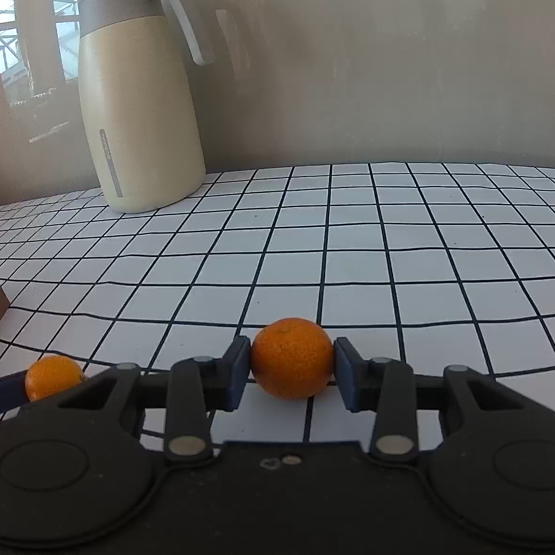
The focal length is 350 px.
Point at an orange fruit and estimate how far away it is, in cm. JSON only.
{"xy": [291, 353], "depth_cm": 12.9}
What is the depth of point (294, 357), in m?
0.128
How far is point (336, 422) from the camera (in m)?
0.149
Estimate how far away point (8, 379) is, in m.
0.138
